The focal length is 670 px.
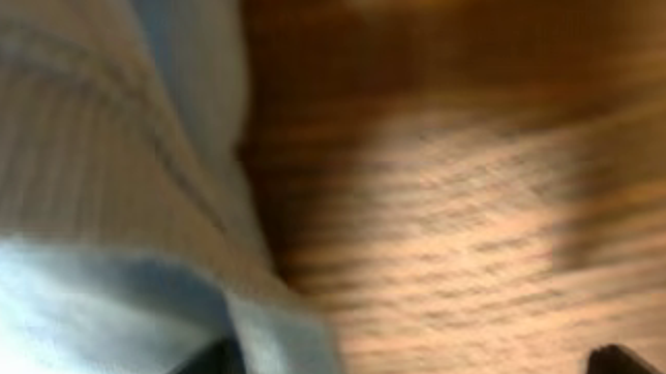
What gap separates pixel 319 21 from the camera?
0.095 metres

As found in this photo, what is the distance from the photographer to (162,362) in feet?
0.370

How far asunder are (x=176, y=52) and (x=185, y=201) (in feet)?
0.069

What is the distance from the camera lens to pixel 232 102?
0.325 ft

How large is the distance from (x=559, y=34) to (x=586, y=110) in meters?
0.013

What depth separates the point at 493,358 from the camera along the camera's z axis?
0.391 ft

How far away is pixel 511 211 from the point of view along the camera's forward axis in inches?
4.11

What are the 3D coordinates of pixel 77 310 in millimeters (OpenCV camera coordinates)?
(-38, 19, 109)

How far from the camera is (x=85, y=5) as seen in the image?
0.089 metres

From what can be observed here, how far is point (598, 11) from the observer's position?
0.087 meters

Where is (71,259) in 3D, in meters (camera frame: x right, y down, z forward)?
(-0.038, 0.010, 0.104)

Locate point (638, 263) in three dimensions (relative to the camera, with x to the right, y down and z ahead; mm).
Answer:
(50, 13, 105)

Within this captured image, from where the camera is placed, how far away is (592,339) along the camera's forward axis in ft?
0.374

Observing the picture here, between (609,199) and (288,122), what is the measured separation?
0.167 feet

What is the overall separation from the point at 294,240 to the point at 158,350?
27 mm

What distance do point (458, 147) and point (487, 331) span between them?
36mm

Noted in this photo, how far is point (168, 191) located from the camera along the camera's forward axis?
97mm
